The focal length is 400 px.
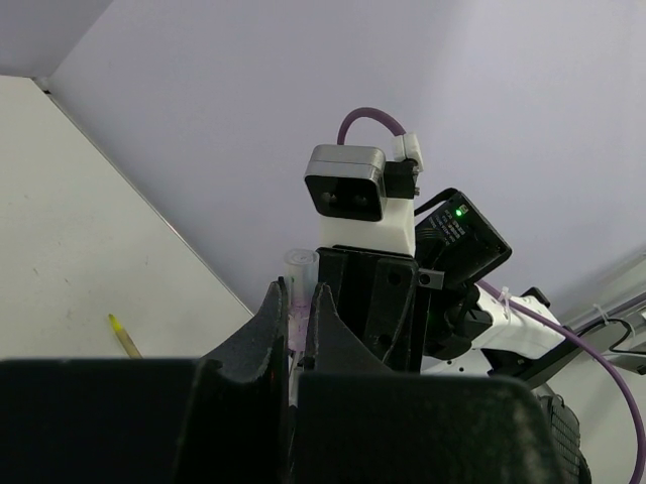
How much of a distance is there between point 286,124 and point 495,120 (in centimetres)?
37.2

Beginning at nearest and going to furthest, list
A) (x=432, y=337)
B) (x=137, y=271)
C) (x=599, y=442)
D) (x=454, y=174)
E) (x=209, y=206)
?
1. (x=432, y=337)
2. (x=137, y=271)
3. (x=454, y=174)
4. (x=209, y=206)
5. (x=599, y=442)

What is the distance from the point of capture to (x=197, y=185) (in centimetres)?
76.6

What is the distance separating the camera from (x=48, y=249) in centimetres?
49.2

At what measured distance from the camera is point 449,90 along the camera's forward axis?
2.238ft

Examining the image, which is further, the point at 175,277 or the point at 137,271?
the point at 175,277

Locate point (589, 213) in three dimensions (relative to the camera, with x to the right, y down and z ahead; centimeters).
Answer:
(50.5, -5.9, 73.6)

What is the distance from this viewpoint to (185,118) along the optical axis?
28.60 inches

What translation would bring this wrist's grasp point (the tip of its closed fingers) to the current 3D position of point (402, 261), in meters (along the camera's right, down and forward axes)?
(0.050, -0.008, 0.065)

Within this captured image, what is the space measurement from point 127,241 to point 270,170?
279 mm

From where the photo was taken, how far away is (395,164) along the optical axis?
0.213 metres

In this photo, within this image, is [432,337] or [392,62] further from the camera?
[392,62]

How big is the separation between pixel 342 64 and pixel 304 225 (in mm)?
300

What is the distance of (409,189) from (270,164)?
0.559 metres

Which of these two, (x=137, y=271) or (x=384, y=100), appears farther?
(x=384, y=100)

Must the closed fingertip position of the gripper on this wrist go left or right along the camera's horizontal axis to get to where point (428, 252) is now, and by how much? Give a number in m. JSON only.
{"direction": "right", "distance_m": 0.082}

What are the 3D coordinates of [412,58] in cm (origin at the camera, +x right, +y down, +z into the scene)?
(15.5, -31.7, 66.9)

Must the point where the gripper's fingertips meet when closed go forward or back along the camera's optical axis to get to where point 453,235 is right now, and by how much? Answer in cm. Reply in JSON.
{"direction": "forward", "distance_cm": 12.4}

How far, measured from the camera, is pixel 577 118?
2.238 feet

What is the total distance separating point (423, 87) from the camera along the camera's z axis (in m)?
0.683

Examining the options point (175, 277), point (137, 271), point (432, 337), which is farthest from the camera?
point (175, 277)

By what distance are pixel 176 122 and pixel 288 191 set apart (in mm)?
242

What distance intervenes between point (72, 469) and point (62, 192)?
0.658 metres

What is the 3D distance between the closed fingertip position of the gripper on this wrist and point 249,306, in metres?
0.723

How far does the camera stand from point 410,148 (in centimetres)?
22.0

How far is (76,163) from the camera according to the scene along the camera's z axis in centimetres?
63.2

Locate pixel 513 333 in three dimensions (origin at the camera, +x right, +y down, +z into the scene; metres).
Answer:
(0.204, 0.094, 0.418)
